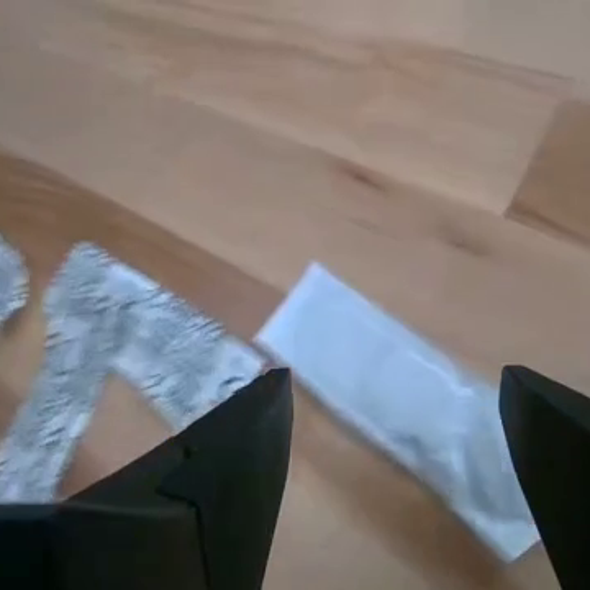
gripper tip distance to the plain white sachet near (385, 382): 2.9cm
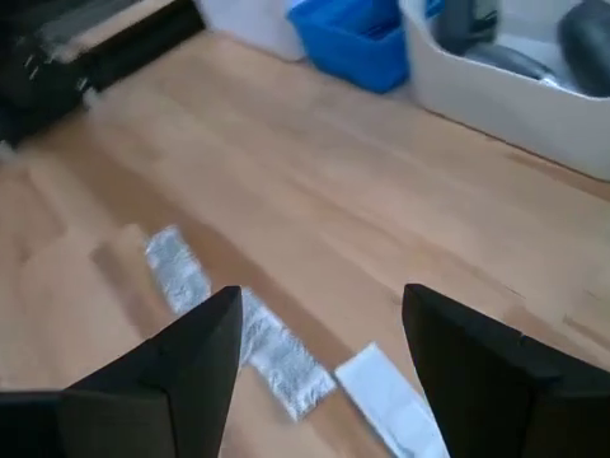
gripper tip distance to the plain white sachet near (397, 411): 13.0cm
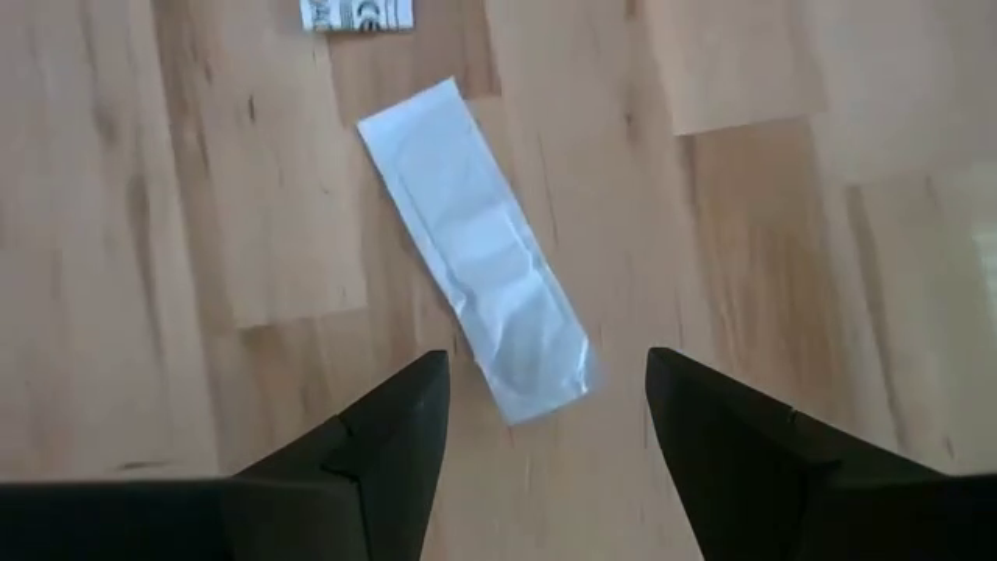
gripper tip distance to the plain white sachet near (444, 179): 5.7cm
